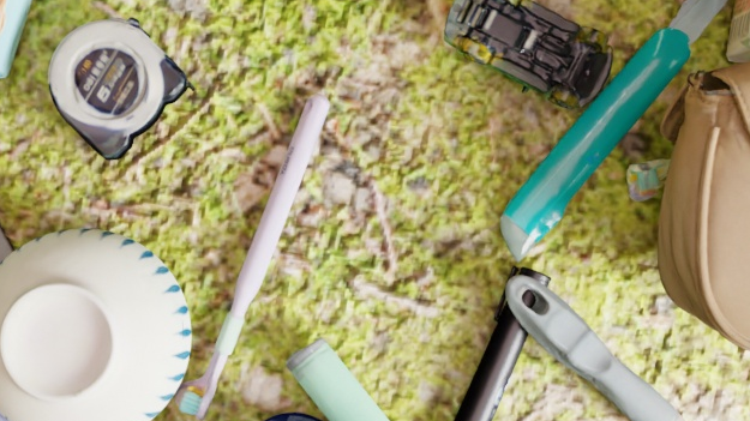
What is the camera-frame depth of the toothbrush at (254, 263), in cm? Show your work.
Edges: (326, 97), (188, 415)
Actual span across the line of sight ≈ 19.0 cm
Span in pixels = √((326 − 188)² + (415 − 97)²) = 347 px
Focal length ≈ 1100 px
Distance = focal length × actual span ÷ span in pixels = 1100 × 19.0 ÷ 347 = 60.2 cm
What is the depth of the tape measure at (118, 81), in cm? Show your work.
Edges: (65, 36), (152, 125)
Actual span across the line of sight ≈ 6.7 cm
Span in pixels = √((152 − 65)² + (125 − 36)²) = 124 px
Distance = focal length × actual span ÷ span in pixels = 1100 × 6.7 ÷ 124 = 59.4 cm
